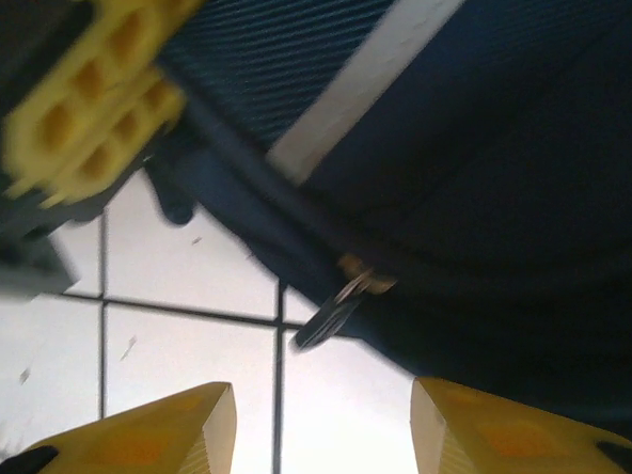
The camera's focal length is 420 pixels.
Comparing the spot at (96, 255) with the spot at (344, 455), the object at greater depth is the spot at (96, 255).
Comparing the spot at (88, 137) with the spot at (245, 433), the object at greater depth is the spot at (245, 433).
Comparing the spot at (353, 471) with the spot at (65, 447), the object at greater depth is the spot at (353, 471).
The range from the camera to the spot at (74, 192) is 9.5 cm.
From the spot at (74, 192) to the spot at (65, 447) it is 5.5 cm.
